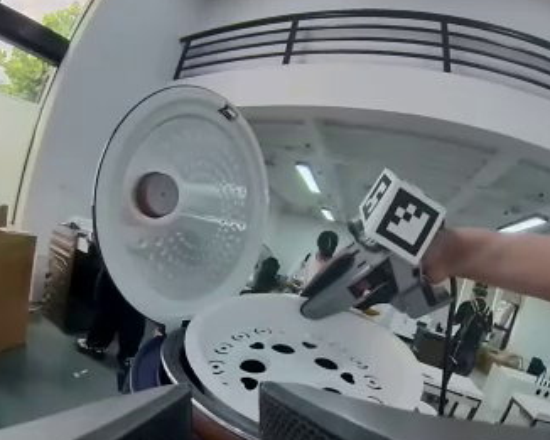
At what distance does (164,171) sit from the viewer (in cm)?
24.0

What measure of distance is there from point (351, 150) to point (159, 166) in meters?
3.492

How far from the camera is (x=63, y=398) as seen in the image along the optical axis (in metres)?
0.859

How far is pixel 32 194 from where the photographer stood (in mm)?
1757

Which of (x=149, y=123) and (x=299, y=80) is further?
(x=299, y=80)

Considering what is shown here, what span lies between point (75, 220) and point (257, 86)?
6.983 ft

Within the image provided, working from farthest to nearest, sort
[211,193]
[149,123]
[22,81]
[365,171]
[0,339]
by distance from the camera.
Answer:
[365,171] > [22,81] > [0,339] > [211,193] > [149,123]

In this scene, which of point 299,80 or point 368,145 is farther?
point 368,145

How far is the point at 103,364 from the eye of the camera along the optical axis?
4.320 ft

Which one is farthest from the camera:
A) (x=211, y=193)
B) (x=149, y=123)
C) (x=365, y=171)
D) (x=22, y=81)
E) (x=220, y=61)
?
(x=365, y=171)

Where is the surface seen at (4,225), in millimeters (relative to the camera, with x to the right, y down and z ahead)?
(-1507, -32, 950)

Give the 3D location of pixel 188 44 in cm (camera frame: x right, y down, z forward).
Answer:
(-110.2, -251.9, 315.3)

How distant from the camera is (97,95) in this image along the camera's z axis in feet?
7.364

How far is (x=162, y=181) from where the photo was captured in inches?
9.11

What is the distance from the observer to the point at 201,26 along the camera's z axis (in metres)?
3.274

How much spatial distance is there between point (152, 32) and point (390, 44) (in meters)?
2.742

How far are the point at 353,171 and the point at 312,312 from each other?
4.051m

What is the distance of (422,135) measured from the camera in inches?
101.83

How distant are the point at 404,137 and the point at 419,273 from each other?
2.939 meters

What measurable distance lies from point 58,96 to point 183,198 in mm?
2821

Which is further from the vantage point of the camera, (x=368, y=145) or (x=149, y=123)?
(x=368, y=145)

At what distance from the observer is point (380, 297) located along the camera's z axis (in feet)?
0.967

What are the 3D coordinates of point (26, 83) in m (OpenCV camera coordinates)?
(-2.355, -1.507, 1.682)
